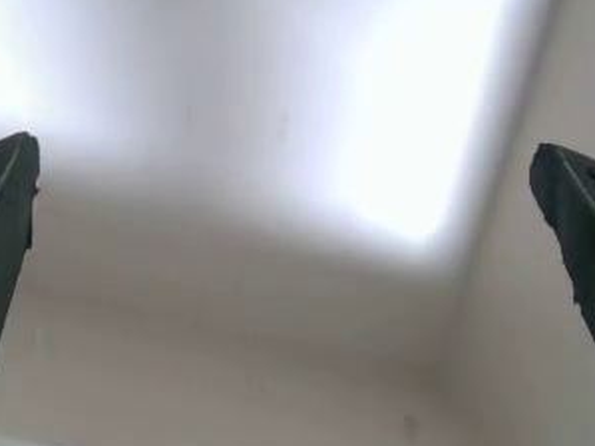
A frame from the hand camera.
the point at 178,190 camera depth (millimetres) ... 343
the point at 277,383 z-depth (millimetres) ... 322
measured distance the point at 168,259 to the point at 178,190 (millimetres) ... 39
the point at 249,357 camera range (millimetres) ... 343
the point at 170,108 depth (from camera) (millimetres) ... 335
